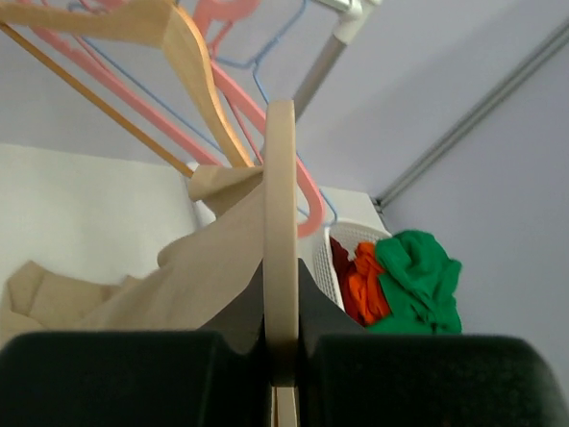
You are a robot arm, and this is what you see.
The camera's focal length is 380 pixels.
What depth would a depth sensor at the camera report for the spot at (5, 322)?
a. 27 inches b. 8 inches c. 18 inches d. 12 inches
c. 18 inches
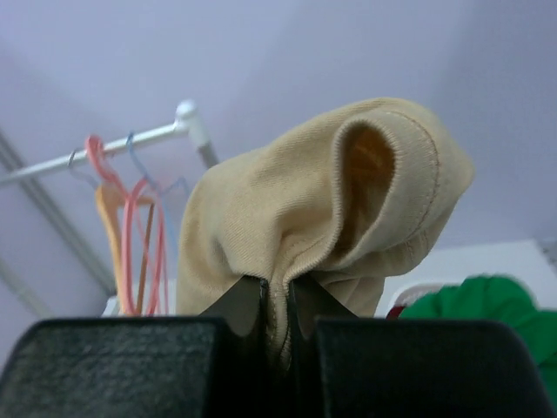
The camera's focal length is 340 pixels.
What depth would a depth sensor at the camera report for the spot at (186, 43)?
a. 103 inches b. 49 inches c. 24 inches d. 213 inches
c. 24 inches
